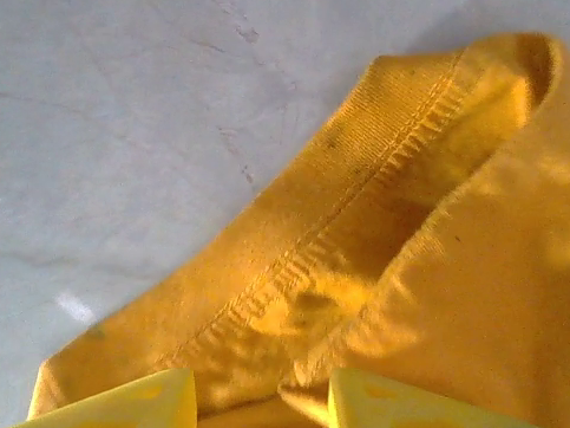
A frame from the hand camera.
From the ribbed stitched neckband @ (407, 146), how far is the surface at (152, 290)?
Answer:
3.5 inches
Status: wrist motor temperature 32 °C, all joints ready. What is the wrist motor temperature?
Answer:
32 °C
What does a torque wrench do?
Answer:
It tightens a fastener to a set torque.
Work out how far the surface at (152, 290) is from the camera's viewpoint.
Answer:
5.7 inches
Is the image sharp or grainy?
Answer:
Grainy
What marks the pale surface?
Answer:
Faint dark scuffs and streaks
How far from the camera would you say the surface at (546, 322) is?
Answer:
5.1 inches
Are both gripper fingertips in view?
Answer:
Yes, both are visible
